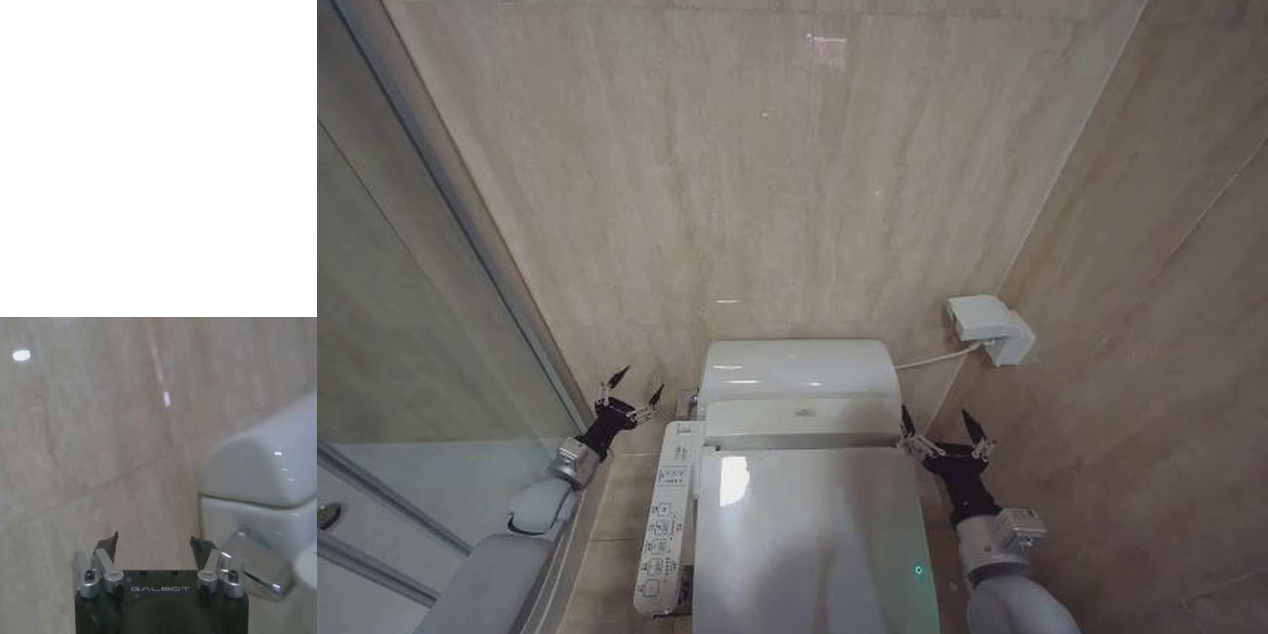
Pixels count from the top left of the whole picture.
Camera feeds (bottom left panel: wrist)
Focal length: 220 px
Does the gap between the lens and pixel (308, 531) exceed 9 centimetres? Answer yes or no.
yes
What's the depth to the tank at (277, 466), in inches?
9.1 inches
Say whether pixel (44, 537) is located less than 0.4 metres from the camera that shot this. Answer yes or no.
yes
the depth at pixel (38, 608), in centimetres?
28.5 centimetres
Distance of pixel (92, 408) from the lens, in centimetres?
34.3 centimetres
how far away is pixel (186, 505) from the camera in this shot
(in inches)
15.1 inches
